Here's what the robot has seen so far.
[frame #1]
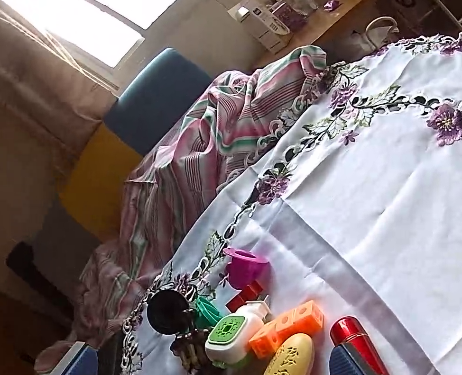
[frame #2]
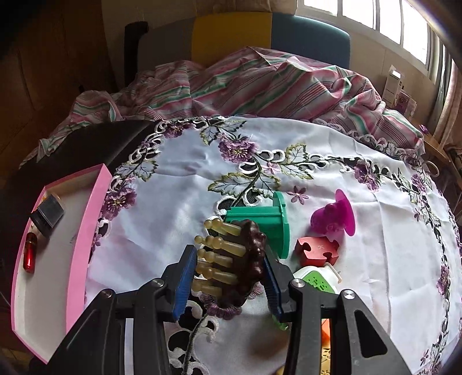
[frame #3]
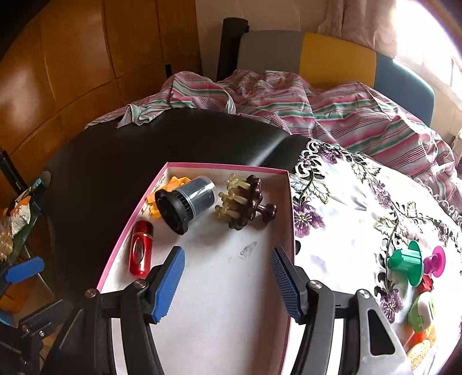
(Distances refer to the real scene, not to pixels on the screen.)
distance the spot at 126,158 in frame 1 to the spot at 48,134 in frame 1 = 43.0cm
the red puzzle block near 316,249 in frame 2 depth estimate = 15.7cm
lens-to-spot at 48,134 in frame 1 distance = 108.0cm
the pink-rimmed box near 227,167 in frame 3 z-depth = 25.1cm
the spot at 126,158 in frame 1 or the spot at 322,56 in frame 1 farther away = the spot at 126,158 in frame 1
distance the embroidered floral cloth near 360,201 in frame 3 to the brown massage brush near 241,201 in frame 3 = 21.6cm
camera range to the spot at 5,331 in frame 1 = 110.6cm
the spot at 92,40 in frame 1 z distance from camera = 118.3cm
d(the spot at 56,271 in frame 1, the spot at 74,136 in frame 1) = 60.8cm
